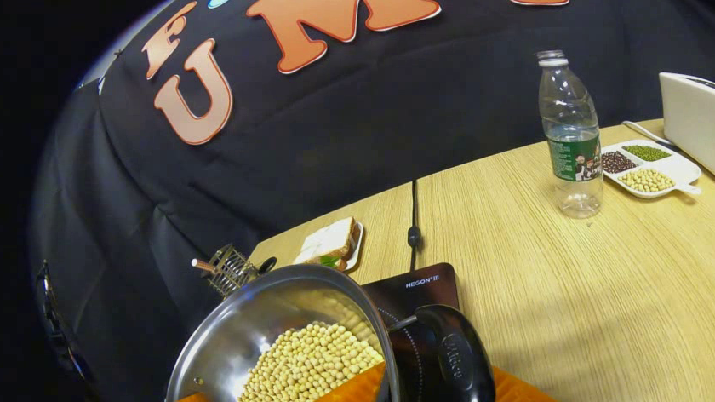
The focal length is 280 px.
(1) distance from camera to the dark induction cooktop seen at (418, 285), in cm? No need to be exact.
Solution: About 22 cm
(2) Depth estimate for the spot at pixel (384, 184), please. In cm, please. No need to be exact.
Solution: About 60 cm
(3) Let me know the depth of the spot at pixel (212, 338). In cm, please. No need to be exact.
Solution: About 21 cm
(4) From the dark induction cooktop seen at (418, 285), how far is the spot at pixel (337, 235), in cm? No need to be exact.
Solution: About 20 cm
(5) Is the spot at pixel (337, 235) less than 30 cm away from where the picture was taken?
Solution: No
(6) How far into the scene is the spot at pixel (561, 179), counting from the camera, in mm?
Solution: About 238 mm
